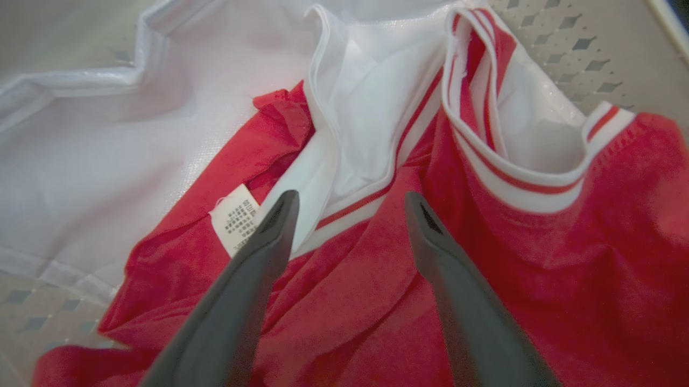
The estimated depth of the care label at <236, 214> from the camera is 0.14 meters.
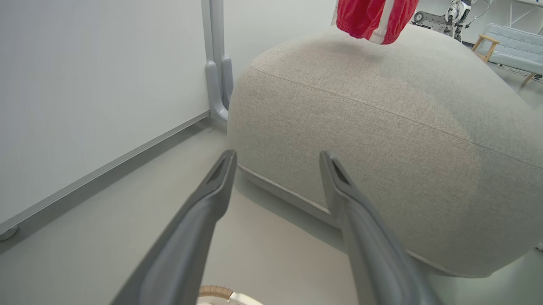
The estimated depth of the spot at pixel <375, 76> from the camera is 0.32 meters.
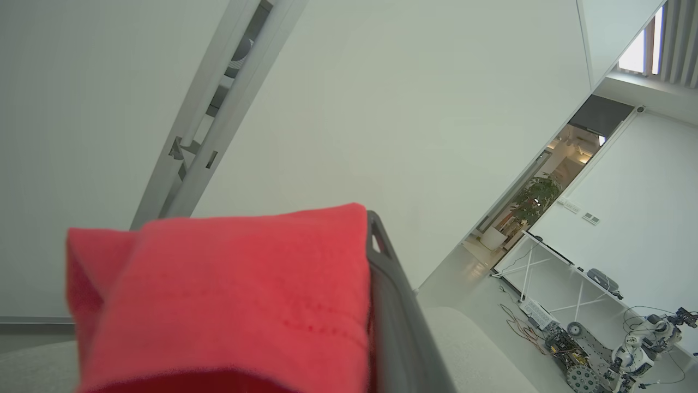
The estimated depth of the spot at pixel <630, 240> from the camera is 2.48 meters.
